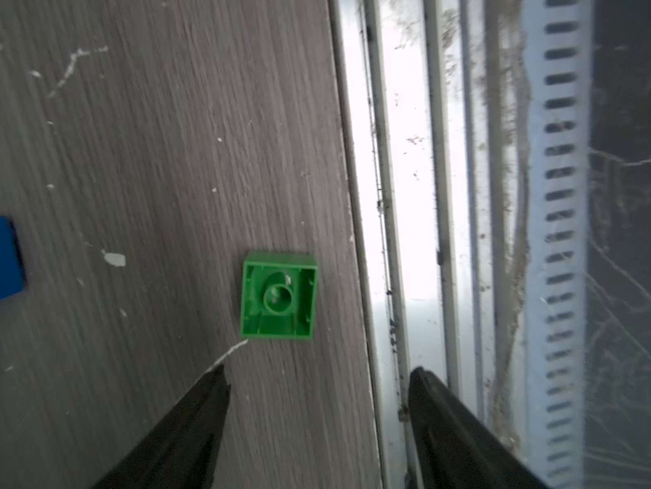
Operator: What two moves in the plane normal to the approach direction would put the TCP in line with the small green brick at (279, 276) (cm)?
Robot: Left by 1.5 centimeters; up by 1.7 centimeters
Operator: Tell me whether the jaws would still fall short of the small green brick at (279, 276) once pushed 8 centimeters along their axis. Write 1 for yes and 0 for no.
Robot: 0
